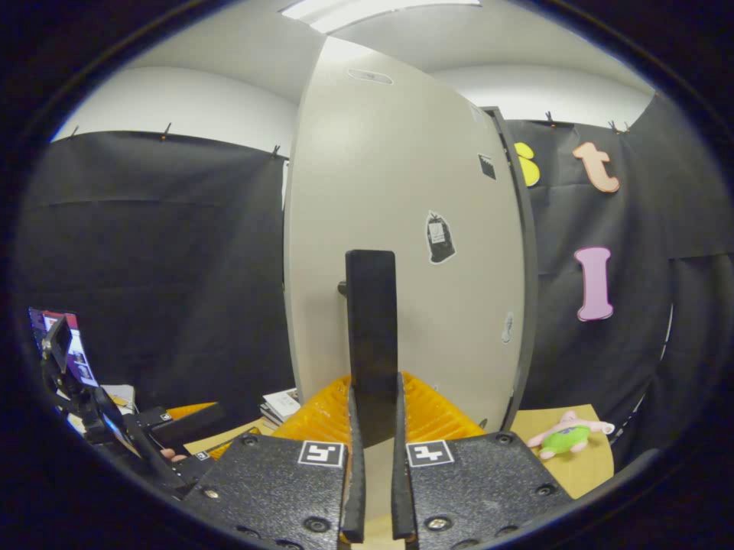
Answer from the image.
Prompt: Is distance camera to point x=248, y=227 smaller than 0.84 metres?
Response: No

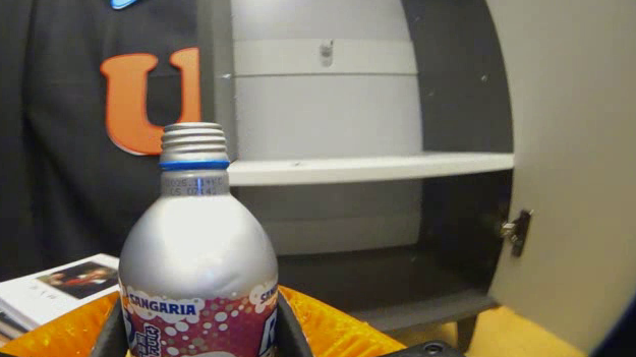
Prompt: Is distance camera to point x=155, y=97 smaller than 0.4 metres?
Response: No

